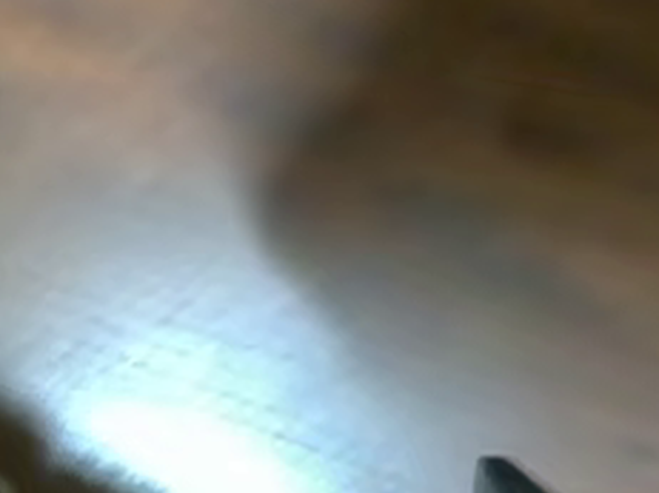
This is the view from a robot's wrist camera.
1. How far into the scene is pixel 18,269, counting from the camera?
approx. 149 mm
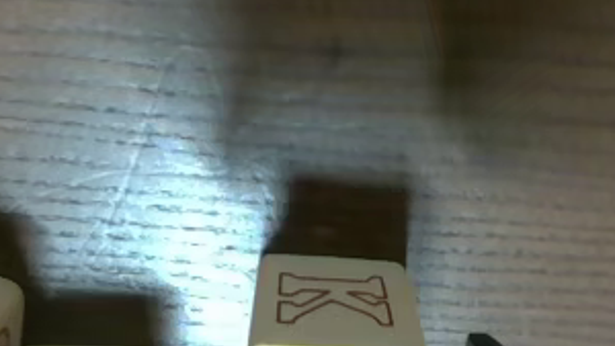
2. How far into the scene is pixel 253,21, counting from the camera?
approx. 118 mm
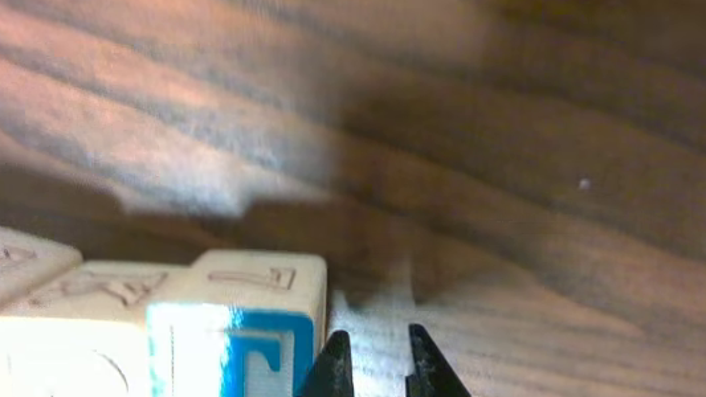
3. How far into the scene is pixel 199,170, counting from the camera?
approx. 102 mm
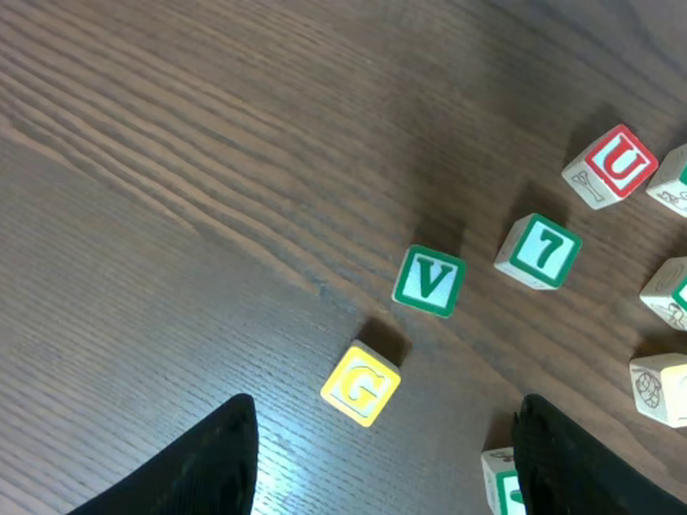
4. How far into the scene is pixel 72,248, counting from the camera?
approx. 274 mm
